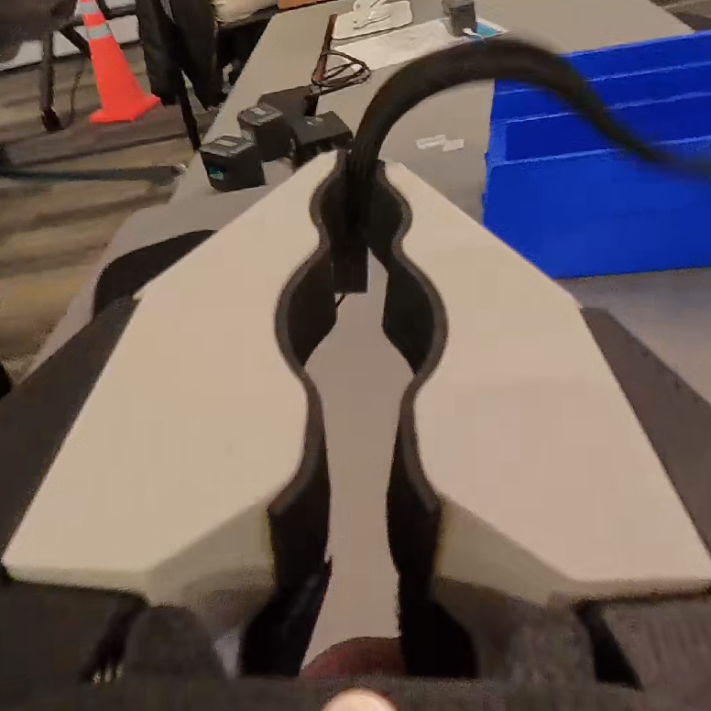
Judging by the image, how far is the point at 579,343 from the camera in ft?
0.294

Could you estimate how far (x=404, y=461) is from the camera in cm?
7.7

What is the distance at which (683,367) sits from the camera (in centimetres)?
43.1

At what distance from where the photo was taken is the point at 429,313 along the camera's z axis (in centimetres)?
9.6

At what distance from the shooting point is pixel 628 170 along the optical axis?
0.447 m

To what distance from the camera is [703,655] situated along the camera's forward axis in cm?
6.3
